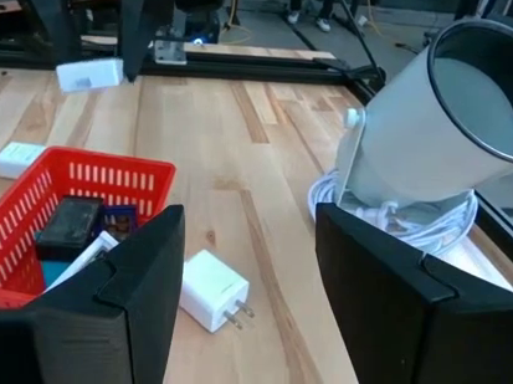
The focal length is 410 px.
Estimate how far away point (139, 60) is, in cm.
28.0
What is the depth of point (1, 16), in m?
0.30
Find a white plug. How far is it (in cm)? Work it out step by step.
Position in the image: (215, 288)
Edges: (194, 317), (234, 272)
Size in the image = sqrt((234 - 194)^2 + (317 - 272)^2) = 60 px
True size: about 4.1 cm
Depth = focal length * true size / size in the image = 410 * 4.1 / 60 = 28.0 cm
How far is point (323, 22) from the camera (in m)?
3.93
